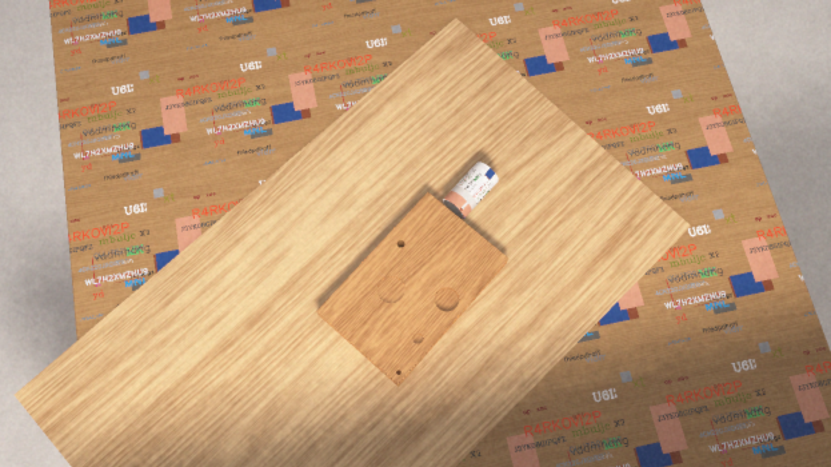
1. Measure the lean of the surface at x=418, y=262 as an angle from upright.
90 deg
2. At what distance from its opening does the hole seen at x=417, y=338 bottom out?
0.005 meters
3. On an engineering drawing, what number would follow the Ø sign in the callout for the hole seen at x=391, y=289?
0.031 meters
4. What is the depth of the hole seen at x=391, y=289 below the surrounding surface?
0.003 meters
